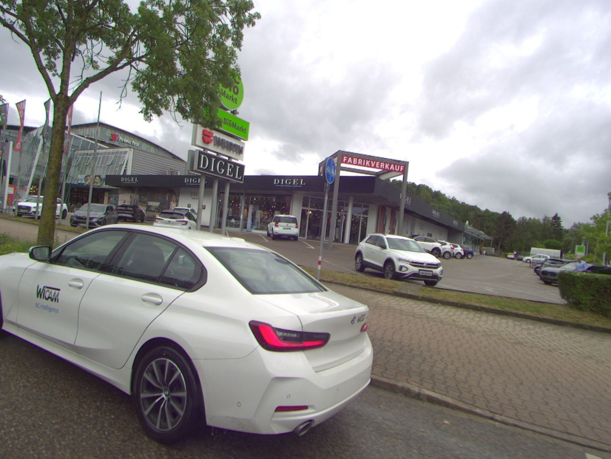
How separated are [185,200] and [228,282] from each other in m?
34.8

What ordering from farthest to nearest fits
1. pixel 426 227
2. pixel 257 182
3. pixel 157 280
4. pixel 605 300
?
pixel 426 227 → pixel 257 182 → pixel 605 300 → pixel 157 280

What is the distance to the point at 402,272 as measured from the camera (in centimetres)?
1244

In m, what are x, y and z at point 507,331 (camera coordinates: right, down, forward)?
(4.27, 2.08, 8.19)

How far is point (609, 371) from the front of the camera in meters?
6.25

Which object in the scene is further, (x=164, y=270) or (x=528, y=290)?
(x=528, y=290)

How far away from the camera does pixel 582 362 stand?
21.7 feet

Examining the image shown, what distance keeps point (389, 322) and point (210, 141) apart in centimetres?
1229

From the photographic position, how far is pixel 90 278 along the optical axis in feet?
10.9

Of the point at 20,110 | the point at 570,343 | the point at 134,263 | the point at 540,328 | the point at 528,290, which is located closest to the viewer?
the point at 134,263

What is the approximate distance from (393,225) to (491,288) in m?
19.7

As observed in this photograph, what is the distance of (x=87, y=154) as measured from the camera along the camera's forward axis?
49.4m

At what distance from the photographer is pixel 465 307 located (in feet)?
33.5

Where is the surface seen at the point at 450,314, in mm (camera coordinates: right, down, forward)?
(3473, 1953, 9248)

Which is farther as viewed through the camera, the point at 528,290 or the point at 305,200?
the point at 305,200

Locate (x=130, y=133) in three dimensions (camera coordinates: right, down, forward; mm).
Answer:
(-35987, -18903, 79150)

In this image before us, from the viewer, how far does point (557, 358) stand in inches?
260

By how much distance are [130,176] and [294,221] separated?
1093 inches

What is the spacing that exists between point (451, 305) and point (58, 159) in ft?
35.2

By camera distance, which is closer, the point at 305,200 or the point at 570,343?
the point at 570,343

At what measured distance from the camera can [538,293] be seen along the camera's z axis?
1558cm

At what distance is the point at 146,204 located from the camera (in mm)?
39675

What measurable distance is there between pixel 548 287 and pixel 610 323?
34.1 feet
